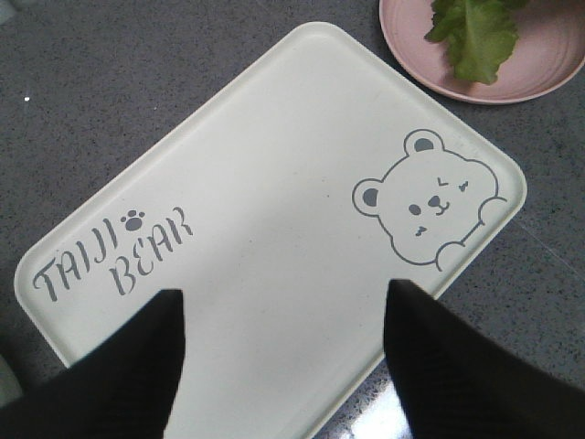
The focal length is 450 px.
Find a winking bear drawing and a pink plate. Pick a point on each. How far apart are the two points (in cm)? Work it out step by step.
Winking bear drawing: at (430, 201), depth ~ 39.0 cm
Pink plate: at (547, 57), depth ~ 42.8 cm
Gap across the image ~ 18.2 cm
Depth gap = 42.8 - 39.0 = 3.8 cm
Total distance = sqrt(gap across the image**2 + depth gap**2) = sqrt(18.2**2 + 3.8**2) = 18.6 cm
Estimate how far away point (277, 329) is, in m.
0.360
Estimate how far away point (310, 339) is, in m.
0.356
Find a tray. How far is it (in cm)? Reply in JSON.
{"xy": [322, 182], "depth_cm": 40.2}
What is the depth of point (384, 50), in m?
0.447
